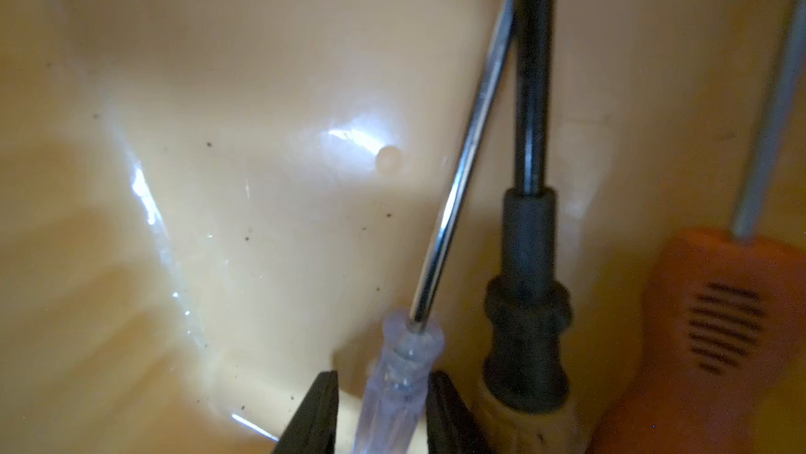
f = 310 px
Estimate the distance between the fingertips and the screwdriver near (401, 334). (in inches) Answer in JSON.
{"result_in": 0.8}
